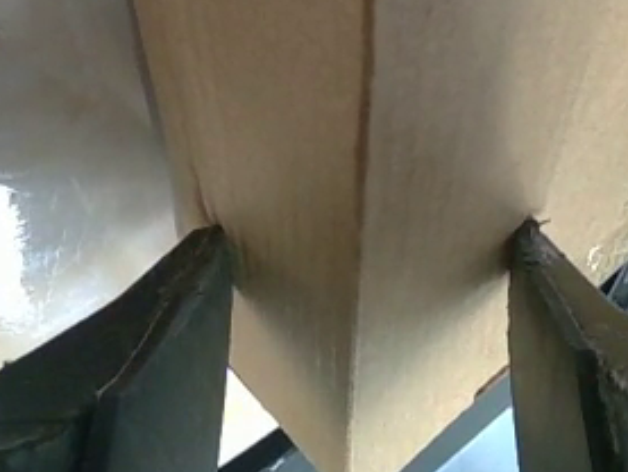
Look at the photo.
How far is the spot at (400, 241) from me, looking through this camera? 10.5 cm.
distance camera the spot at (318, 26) 7.8 cm.
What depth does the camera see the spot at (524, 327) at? 12.3 cm.
